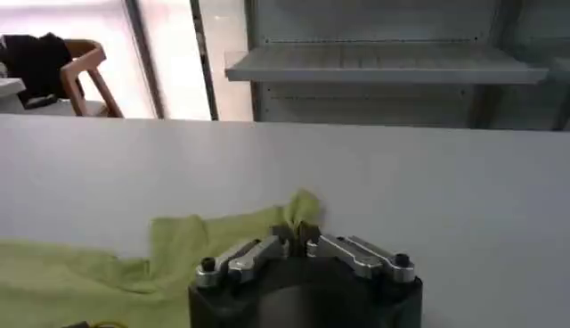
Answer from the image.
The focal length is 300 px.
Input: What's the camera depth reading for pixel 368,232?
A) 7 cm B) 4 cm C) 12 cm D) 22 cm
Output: D) 22 cm
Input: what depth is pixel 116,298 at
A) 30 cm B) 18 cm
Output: B) 18 cm
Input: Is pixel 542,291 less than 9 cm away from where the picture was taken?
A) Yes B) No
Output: B) No
